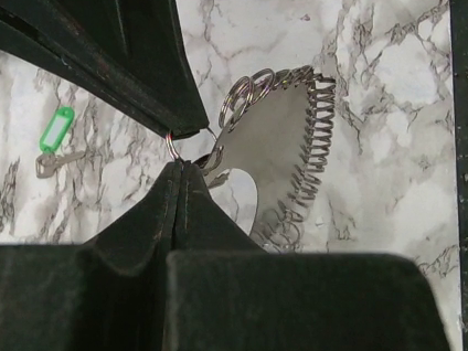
Should the hand be moved left or right to match up with the key @ [50, 162]?

left

Distance from the jaw tips to the key @ [50, 162] along the approach axis?

approx. 14.9 cm

